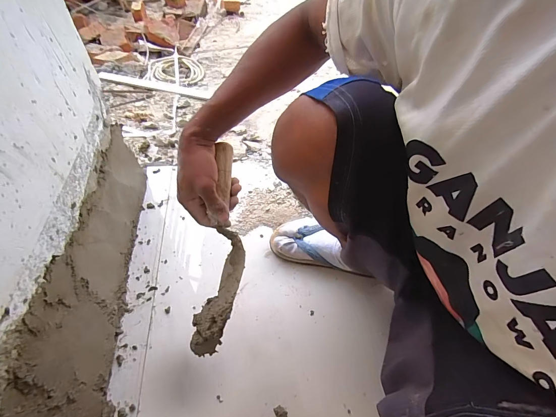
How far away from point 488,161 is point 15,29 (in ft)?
1.645

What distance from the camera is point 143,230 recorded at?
671 millimetres

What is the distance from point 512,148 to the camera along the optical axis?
0.575 ft

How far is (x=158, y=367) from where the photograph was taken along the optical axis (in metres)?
0.518

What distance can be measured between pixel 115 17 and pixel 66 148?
1718 mm

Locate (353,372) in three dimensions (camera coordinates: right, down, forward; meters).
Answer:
(0.138, 0.299, 0.539)

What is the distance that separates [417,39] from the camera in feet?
0.674

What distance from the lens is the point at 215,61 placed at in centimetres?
135.9

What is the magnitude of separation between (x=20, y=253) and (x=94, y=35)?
1.432 metres

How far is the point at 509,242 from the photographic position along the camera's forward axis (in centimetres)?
19.6

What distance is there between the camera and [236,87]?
1.293 ft

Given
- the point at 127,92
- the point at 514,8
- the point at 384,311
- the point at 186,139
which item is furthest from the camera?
the point at 127,92

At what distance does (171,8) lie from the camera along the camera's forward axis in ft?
5.705

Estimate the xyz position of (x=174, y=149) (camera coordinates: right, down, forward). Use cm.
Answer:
(-30.4, -17.5, 87.4)

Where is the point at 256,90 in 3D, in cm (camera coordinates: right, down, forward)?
(-2.9, -16.1, 40.6)

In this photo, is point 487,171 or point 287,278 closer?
point 487,171

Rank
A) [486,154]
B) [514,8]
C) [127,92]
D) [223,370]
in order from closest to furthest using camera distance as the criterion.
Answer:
[514,8], [486,154], [223,370], [127,92]

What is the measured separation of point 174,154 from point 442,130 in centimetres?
78.5

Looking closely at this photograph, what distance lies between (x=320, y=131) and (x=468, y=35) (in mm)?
114

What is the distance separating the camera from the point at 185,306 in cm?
58.3

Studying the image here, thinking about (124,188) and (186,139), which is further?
(124,188)

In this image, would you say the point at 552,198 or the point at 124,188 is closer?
the point at 552,198

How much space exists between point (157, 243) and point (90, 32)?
4.167 ft
